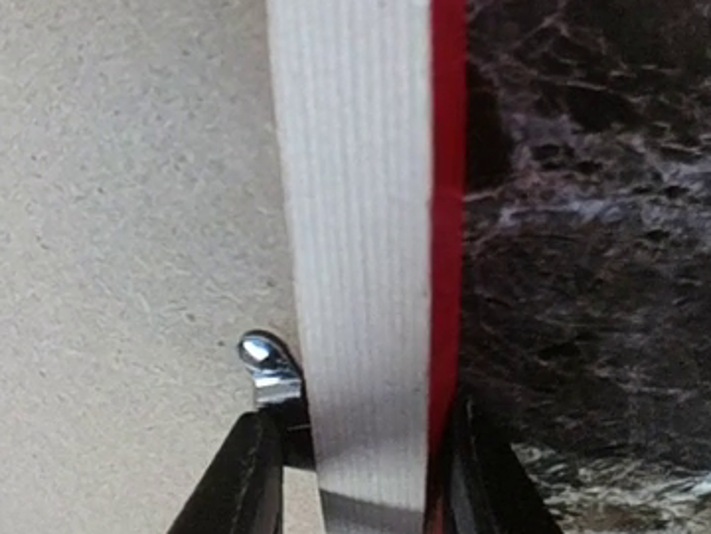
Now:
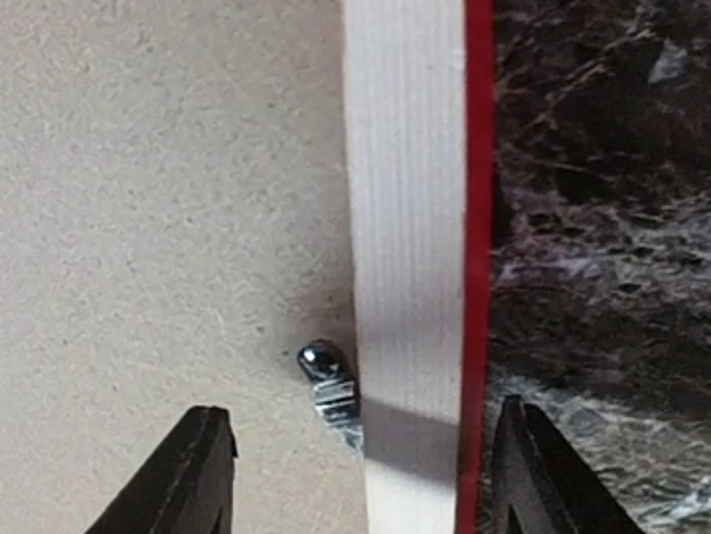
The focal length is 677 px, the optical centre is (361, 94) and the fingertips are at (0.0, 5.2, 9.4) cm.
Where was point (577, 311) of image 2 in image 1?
[592, 264]
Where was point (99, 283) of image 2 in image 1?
[11, 261]
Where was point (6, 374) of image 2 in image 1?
out of view
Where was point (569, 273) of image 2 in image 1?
[583, 219]
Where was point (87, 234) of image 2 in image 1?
out of view
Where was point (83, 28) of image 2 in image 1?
out of view
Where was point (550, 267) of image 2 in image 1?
[559, 212]
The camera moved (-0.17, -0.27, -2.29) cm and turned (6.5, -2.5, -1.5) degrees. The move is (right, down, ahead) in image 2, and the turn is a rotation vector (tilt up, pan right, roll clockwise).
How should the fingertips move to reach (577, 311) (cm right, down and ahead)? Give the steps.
In image 1: (592, 264)
Lens distortion: significant, but it mostly cancels in the depth
Corrected for the turn = (592, 264) rotated by (-6.5, 2.5, 1.5) degrees = (629, 359)
Shift in x = 629 - 577 = 52 px
Pixels from centre = 629 - 361 = 268 px
Depth = (focal length * move right - pixels from centre * move ahead) / shift = (677 * (-0.17) - 268 * (-2.29)) / 52 = (-115.09 - (-613.72)) / 52 = 498.63 / 52 = 9.6 cm
Right of the camera ~ 3.3 cm
Down from the camera ~ 3.3 cm
From the fingertips = (right, down, depth) - fingertips = (3.3, 3.3, 9.6) - (0.0, 5.2, 9.4) = (3.3, -1.9, 0.2) cm
Would closing now pinch that exact spot? maybe
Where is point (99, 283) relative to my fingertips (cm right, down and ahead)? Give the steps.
In image 1: (11, 261)
Lens distortion: too large to triangulate
Depth by eye ~ 12.6 cm
Right of the camera ~ -5.3 cm
Down from the camera ~ 3.8 cm
From the fingertips = (right, down, depth) - fingertips = (-5.3, 3.8, 12.6) - (0.0, 5.2, 9.4) = (-5.3, -1.4, 3.2) cm
Would closing now pinch that exact spot? no
